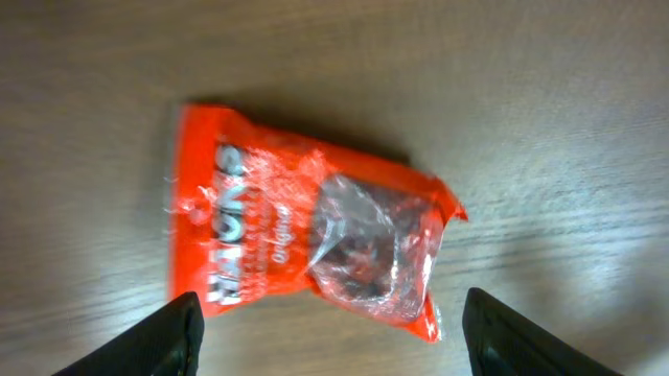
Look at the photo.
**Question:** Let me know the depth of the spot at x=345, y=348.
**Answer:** ~24.5 cm

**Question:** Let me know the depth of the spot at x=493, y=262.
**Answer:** ~22.4 cm

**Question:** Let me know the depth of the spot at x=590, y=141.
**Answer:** ~19.8 cm

